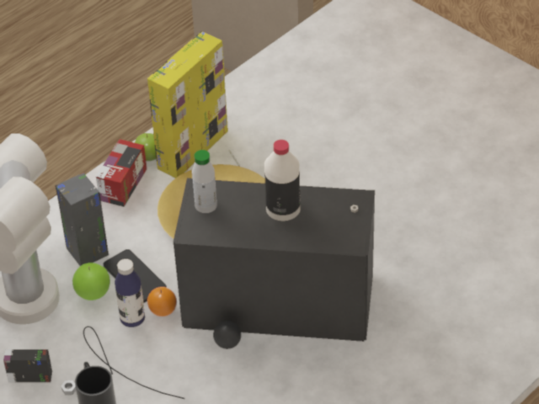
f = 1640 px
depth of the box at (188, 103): 3.54 m
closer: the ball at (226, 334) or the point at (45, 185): The ball at (226, 334)
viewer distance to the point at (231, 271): 3.20 m
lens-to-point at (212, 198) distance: 3.19 m
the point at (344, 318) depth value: 3.26 m
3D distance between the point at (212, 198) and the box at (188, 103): 0.41 m
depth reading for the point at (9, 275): 3.29 m
